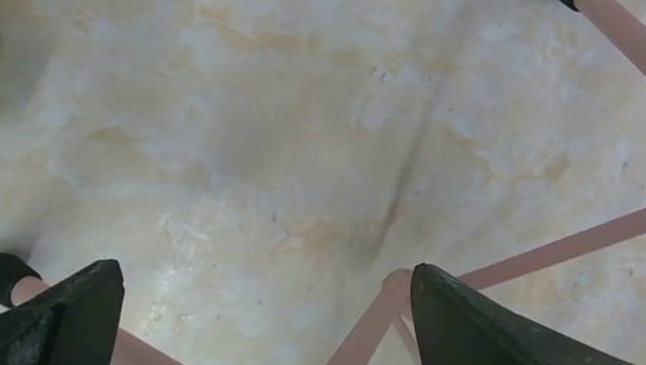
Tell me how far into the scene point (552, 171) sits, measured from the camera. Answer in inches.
13.9 in
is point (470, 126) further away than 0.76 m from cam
no
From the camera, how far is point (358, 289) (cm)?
31.2 cm
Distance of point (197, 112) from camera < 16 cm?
no
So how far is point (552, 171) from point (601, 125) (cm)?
4.3 cm
